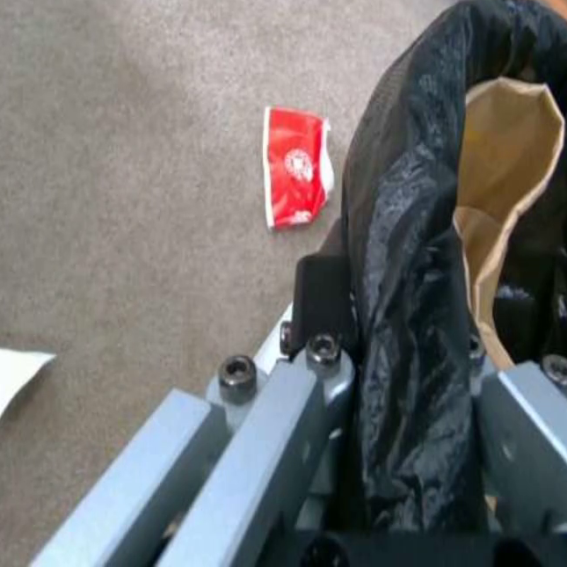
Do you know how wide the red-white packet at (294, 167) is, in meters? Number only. 0.095
